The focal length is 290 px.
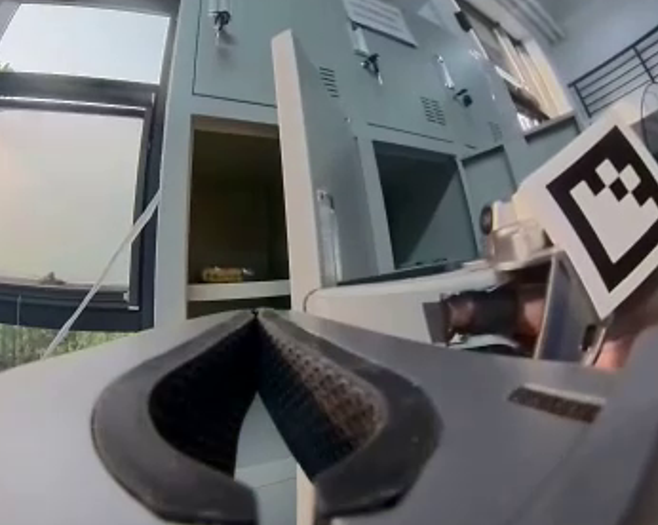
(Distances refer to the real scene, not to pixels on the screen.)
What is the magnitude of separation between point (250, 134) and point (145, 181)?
2.545 feet

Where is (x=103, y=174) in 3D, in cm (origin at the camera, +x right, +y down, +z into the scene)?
(-86.5, -30.0, 85.0)

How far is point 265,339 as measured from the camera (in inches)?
4.17

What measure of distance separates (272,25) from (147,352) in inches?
20.70

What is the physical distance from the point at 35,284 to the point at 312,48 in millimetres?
1117

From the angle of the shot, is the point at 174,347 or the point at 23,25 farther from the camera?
the point at 23,25

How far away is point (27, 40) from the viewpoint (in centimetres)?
55.5

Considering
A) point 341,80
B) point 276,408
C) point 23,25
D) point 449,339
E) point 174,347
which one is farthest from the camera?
point 23,25

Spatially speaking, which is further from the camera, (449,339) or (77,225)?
(77,225)

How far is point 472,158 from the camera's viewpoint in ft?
1.889

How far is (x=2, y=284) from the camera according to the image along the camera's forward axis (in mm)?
589

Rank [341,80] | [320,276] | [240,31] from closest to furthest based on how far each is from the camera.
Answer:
[320,276] < [240,31] < [341,80]

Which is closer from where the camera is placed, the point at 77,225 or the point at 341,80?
the point at 341,80

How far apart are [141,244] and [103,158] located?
0.422m

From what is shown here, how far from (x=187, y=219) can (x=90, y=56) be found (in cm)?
127.2

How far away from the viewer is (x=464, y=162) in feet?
1.932

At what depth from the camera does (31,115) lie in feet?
2.129

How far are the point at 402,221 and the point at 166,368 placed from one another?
0.732 metres

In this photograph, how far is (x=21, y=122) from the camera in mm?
631

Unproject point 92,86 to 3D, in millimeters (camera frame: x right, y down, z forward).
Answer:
(-919, -650, 724)

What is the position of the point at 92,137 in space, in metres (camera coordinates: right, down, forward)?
(-0.933, -0.450, 0.809)

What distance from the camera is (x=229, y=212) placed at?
701mm

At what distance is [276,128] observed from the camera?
1.213 ft
